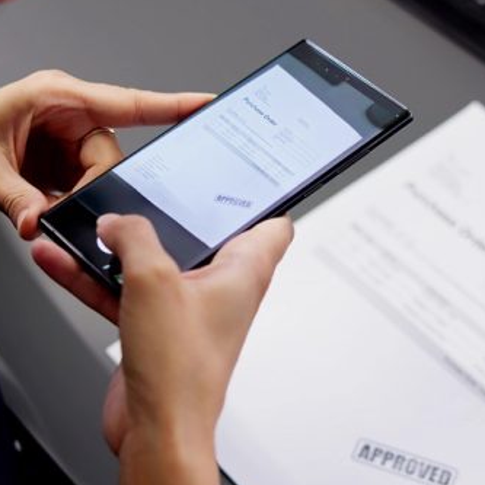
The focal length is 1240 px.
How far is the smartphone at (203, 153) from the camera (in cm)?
70.5
